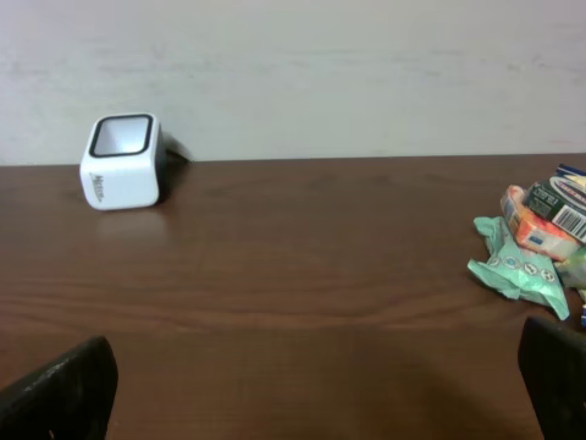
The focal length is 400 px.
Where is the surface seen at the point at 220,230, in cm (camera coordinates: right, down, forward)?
(-8.2, 1.2, 45.6)

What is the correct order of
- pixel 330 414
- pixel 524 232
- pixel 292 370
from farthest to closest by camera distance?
pixel 524 232 > pixel 292 370 > pixel 330 414

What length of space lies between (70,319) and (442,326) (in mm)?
314

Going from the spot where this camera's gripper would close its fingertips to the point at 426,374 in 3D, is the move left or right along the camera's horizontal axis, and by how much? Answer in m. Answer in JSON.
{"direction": "right", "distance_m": 0.093}

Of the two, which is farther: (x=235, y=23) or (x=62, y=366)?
(x=235, y=23)

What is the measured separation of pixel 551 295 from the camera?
1.035ft

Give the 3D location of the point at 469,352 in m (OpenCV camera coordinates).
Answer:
(0.134, 0.100, 0.294)

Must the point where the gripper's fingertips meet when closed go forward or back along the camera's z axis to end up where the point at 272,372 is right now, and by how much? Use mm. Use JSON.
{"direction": "forward", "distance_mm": 195}

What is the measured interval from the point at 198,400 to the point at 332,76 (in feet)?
1.464

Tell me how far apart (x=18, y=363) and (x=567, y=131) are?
73.4 centimetres

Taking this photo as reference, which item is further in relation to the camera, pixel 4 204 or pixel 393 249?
pixel 4 204

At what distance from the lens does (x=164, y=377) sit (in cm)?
29.1

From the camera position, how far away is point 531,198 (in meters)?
0.350

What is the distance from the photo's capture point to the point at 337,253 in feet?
1.344

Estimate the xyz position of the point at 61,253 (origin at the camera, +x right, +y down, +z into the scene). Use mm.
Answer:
(-246, 36, 428)

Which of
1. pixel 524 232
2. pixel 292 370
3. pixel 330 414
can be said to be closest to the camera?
pixel 330 414

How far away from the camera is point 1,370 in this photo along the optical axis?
0.303 m

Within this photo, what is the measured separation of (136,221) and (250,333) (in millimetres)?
237

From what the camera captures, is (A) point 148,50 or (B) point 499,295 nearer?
(B) point 499,295

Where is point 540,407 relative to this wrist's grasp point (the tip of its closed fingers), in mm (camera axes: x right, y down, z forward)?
(50, 6, -12)

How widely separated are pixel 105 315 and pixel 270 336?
147mm

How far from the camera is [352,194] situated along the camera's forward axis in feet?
1.693

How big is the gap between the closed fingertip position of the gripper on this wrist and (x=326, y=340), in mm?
227

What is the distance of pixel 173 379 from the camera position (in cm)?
28.8

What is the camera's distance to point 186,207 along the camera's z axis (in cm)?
50.4

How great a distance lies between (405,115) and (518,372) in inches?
21.31

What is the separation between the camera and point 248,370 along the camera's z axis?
11.46 inches
